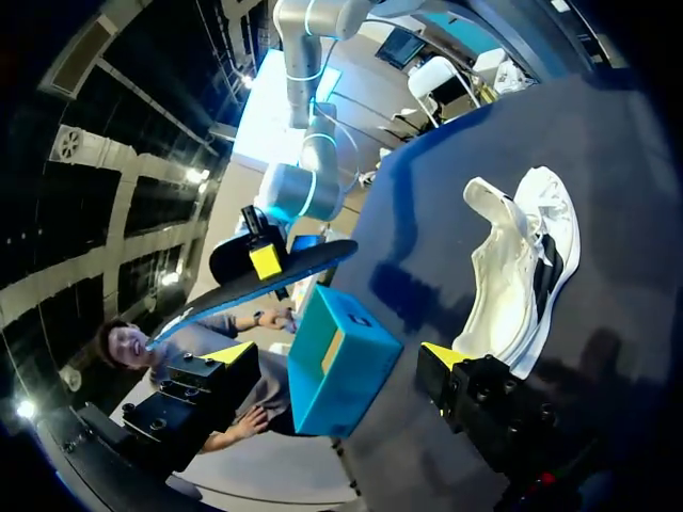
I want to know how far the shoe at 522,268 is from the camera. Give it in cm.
Roughly 16.1 cm.
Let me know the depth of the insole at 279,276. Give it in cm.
Roughly 18.5 cm.
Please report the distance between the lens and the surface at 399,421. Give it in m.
Roughly 0.346 m.
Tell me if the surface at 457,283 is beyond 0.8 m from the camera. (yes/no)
No.
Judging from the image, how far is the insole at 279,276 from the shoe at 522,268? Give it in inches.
Roughly 8.8 in.
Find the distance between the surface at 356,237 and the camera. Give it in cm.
Roughly 98.0 cm.
